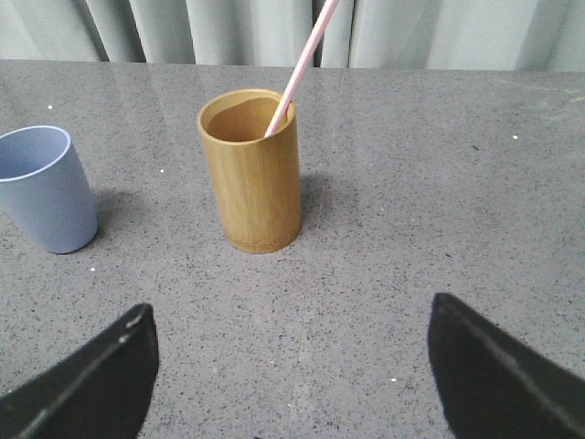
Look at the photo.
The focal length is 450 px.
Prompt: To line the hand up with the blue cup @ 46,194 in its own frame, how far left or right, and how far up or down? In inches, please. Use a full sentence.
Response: The sideways and vertical offset from the gripper's axis to the blue cup @ 46,194 is 8.2 in left and 2.0 in down.

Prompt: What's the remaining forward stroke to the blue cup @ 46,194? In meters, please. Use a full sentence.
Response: Measured along the approach axis, the fingertips are short of the blue cup @ 46,194 by 0.257 m.

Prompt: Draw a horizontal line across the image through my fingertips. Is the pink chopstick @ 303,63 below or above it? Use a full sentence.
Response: In the image, the pink chopstick @ 303,63 is above the fingertips.

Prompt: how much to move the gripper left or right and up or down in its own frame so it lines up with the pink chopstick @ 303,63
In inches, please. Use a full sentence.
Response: In the gripper's frame, pointing the fingers straight at the pink chopstick @ 303,63 calls for a shift of 0.2 in right and 2.1 in up.

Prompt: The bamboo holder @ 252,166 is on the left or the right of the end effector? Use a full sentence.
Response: With the gripper as reference, the bamboo holder @ 252,166 sits to the left.

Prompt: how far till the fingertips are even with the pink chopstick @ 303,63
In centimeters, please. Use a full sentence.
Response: The approach-axis offset between the TCP and the pink chopstick @ 303,63 is 26.8 cm.

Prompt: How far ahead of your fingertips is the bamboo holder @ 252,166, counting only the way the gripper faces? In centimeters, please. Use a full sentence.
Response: The bamboo holder @ 252,166 lies ahead of the gripper tips, along the gripper axis, by 23.5 cm.

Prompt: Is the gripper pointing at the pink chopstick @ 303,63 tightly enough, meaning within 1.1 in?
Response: no

